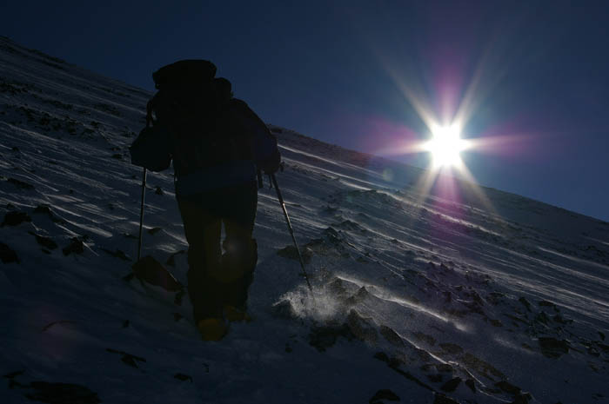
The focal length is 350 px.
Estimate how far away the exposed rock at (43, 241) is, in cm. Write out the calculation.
Opposite edges: (31, 234), (56, 243)
Real size ≈ 24.8 cm
Size in the image = √((56 - 31)² + (243 - 234)²) = 27 px
Depth = focal length · real size / size in the image = 350 · 24.8 / 27 = 321.5 cm
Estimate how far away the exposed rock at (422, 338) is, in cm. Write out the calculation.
Opposite edges: (412, 333), (435, 342)
Real size ≈ 26.4 cm
Size in the image = √((435 - 412)² + (342 - 333)²) = 25 px
Depth = focal length · real size / size in the image = 350 · 26.4 / 25 = 369.6 cm
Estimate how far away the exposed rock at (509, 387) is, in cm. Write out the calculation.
Opposite edges: (496, 382), (518, 393)
Real size ≈ 21.6 cm
Size in the image = √((518 - 496)² + (393 - 382)²) = 25 px
Depth = focal length · real size / size in the image = 350 · 21.6 / 25 = 302.4 cm
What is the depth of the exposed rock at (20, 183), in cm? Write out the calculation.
Opposite edges: (7, 179), (34, 188)
Real size ≈ 36.8 cm
Size in the image = √((34 - 7)² + (188 - 179)²) = 28 px
Depth = focal length · real size / size in the image = 350 · 36.8 / 28 = 460.0 cm
